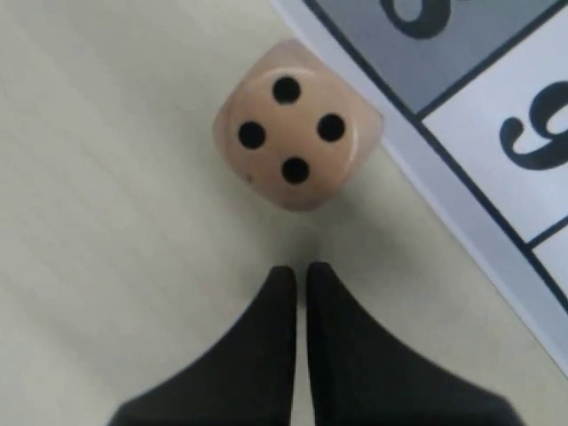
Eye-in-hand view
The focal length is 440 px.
[request] Is the gap between the camera and the point at (x=68, y=194) smaller than 6 centimetres? True or false?
[reply] false
[request] Estimate the camera's range to the point at (x=169, y=327).
[reply] roughly 13.7 centimetres
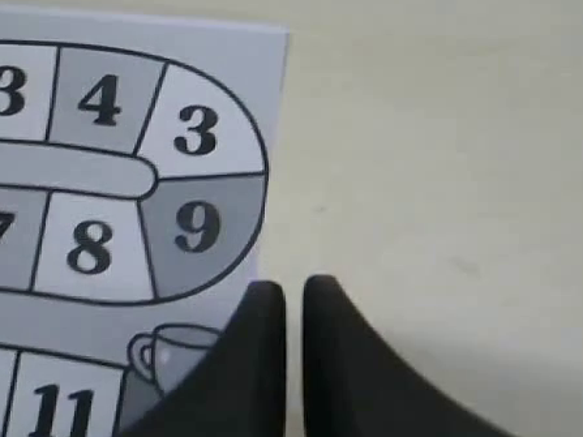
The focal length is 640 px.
[request] Is the gap between the camera and the point at (x=158, y=359) smaller than 20 centimetres? True or false?
[reply] false
[request] Estimate the camera's range to the point at (x=442, y=238).
[reply] roughly 26.1 centimetres
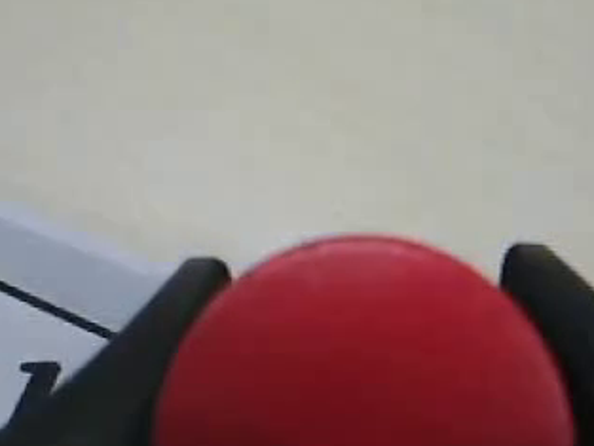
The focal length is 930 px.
[request] Is the gap between the camera and the point at (x=152, y=48) smaller than 10 centimetres? True or false?
[reply] false
[request] Estimate the camera's range to the point at (x=469, y=219).
[reply] roughly 24.6 centimetres
